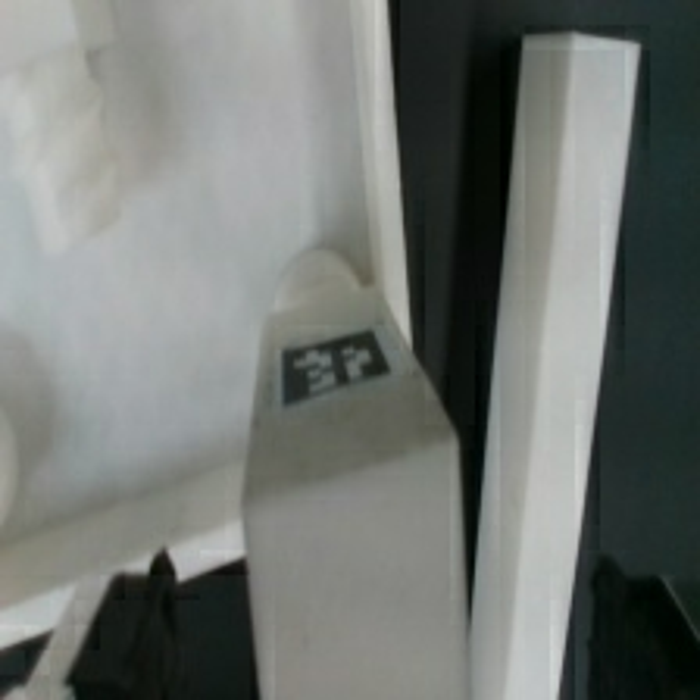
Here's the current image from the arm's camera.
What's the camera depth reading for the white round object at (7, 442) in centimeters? It's about 15 cm away.
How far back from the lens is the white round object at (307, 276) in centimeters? The camera is 16 cm from the white round object at (307, 276).
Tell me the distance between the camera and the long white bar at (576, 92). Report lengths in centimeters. Depth: 13 cm.
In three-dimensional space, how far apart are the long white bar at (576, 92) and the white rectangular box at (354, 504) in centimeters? It's about 10 cm.
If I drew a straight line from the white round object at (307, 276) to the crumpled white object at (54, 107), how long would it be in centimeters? It comes to 7 cm.
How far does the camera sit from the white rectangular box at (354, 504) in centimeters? It's roughly 7 cm from the lens.
